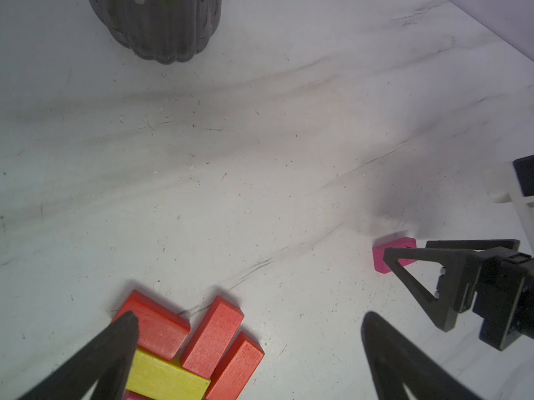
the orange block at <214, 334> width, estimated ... 3 cm.
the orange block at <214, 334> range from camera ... 21 cm.
